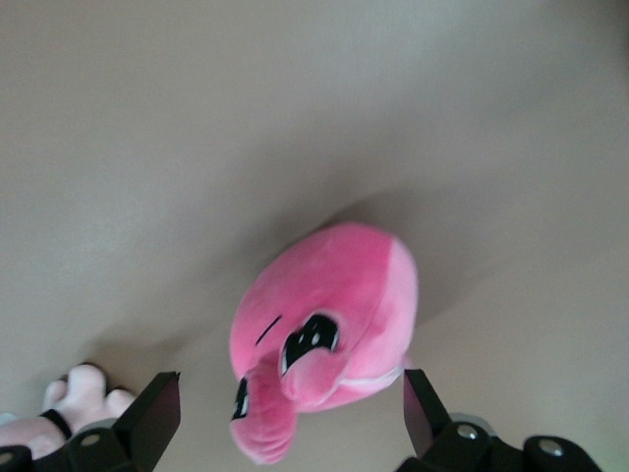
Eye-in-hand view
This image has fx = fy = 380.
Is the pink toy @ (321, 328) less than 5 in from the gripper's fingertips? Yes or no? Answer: Yes
